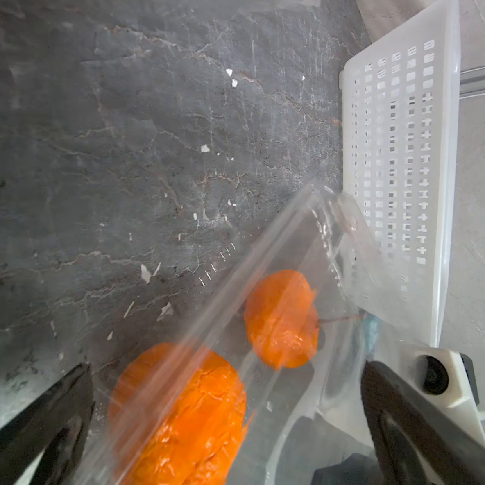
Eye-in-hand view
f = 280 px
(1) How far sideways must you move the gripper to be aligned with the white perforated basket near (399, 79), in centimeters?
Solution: 16.4 cm right
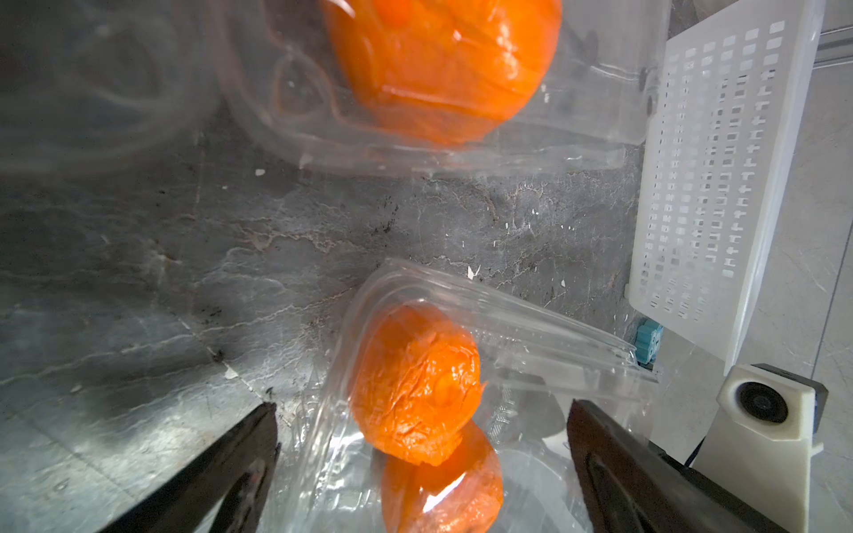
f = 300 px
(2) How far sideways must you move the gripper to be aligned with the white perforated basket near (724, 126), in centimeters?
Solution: 26.3 cm right
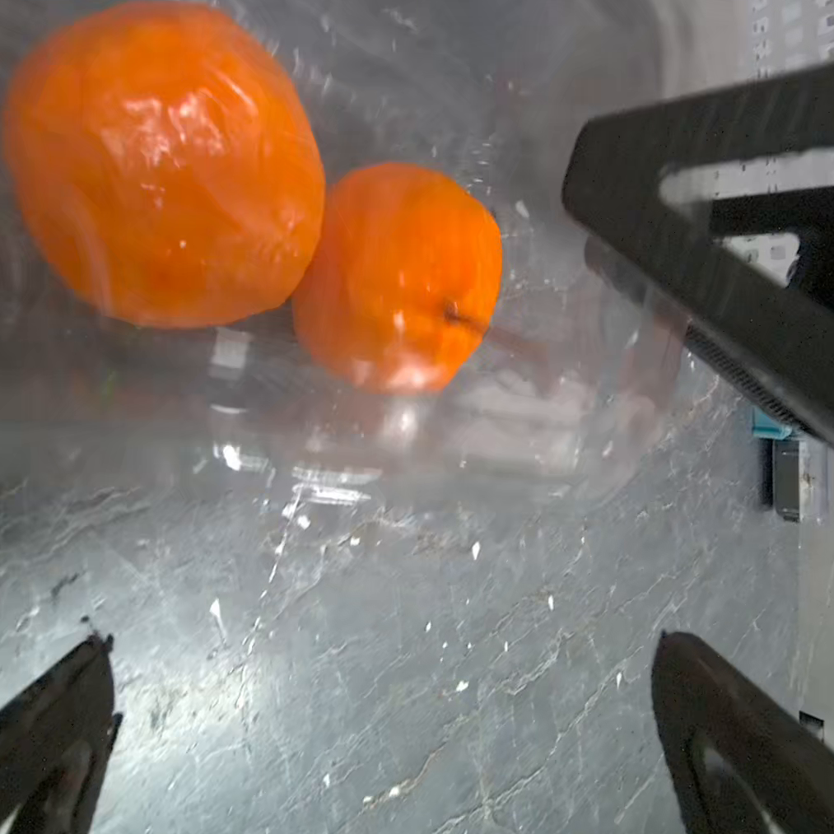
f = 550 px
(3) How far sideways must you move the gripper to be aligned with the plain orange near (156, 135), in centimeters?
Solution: 3.8 cm left
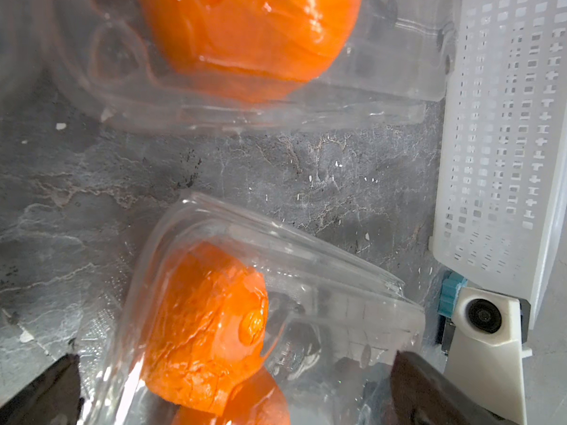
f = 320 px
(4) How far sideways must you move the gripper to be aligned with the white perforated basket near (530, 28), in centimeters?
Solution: 25.1 cm right
